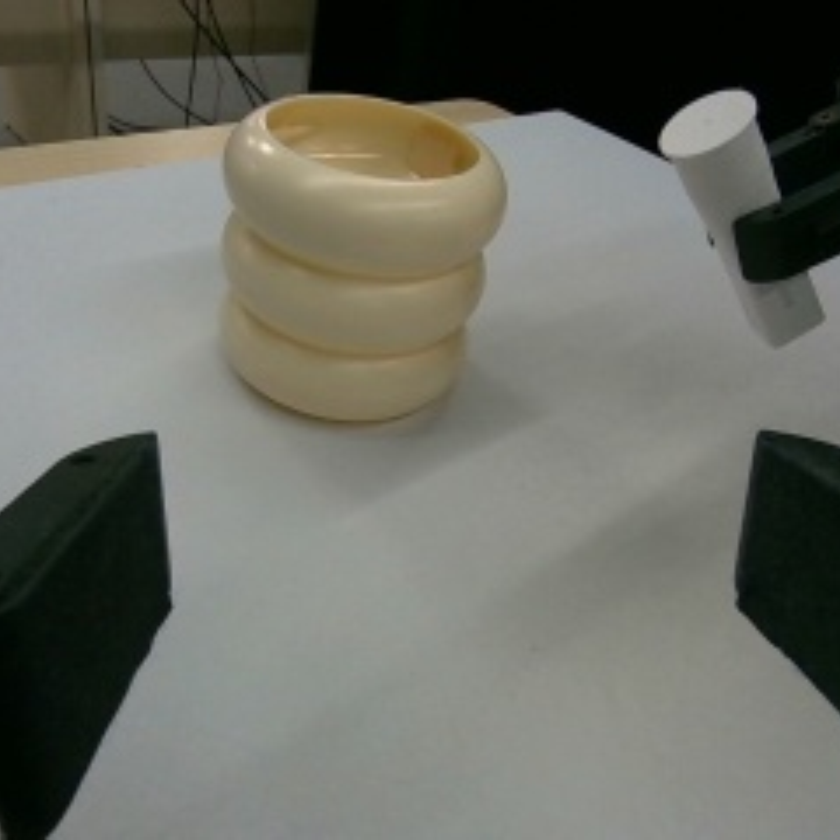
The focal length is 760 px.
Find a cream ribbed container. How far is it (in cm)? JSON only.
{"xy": [365, 190], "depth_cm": 24.6}
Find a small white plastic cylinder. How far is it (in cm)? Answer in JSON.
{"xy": [712, 145], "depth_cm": 21.1}
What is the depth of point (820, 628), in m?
0.086
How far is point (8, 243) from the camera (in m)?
0.366
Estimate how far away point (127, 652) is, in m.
0.086
